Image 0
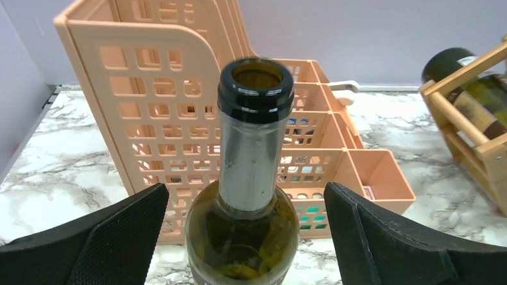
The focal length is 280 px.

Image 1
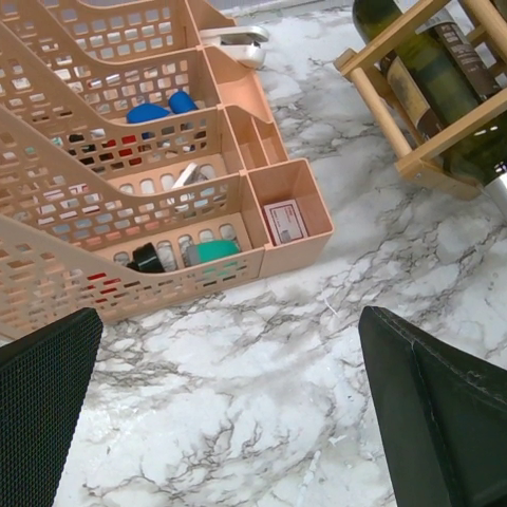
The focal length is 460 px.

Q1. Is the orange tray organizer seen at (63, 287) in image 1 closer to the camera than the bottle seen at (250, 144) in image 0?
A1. No.

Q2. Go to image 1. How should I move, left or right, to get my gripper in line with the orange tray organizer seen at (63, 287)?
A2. Left.

